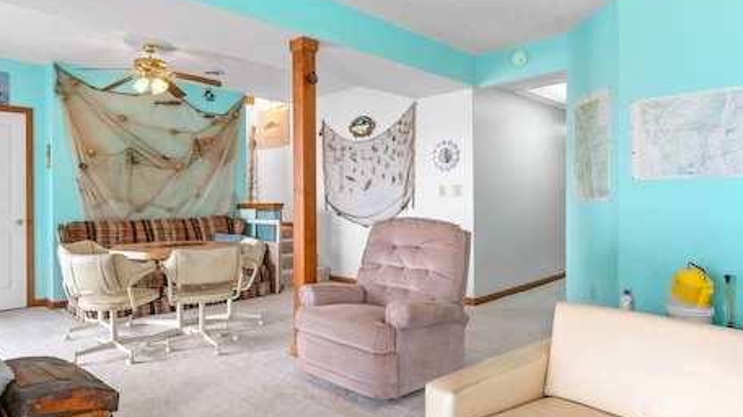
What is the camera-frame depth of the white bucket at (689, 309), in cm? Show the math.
Edge pixels: (665, 304), (714, 317)
Physical span parallel to the image plane ~ 32.9 cm
Apparent span = sqrt((714 - 665)**2 + (317 - 304)**2) = 51 px
Focal length ~ 490 px
Distance = focal length * physical span / apparent span = 490 * 32.9 / 51 = 316.1 cm
